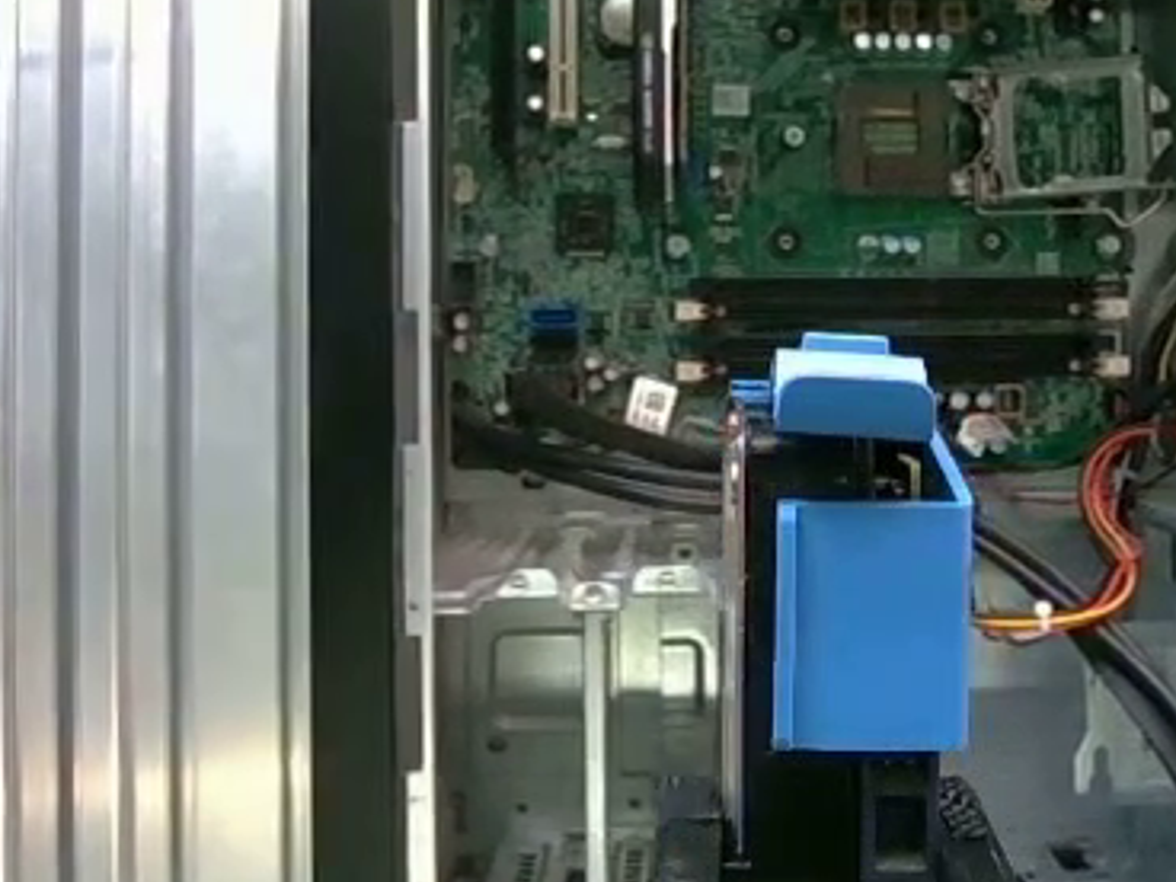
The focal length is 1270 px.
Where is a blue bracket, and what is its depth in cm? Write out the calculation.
Position in the image: (874, 573)
Endpoints: (779, 544), (971, 542)
Apparent size = √((971 - 779)² + (544 - 542)²) = 192 px
True size ≈ 2.0 cm
Distance from the camera = focal length × true size / apparent size = 1270 × 2.0 / 192 = 13.2 cm
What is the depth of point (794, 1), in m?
0.457
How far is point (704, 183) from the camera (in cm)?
45.2
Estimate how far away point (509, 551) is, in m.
0.381
